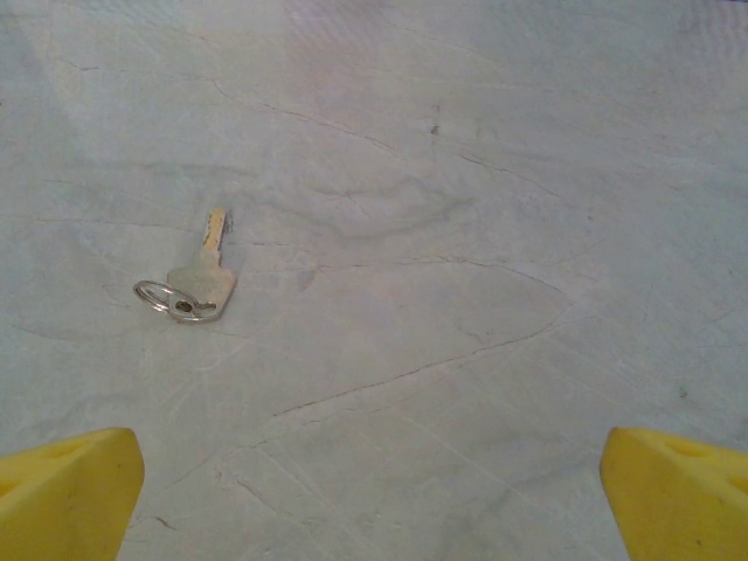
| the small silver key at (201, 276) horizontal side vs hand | left |
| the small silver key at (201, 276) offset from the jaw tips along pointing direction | 86 millimetres |
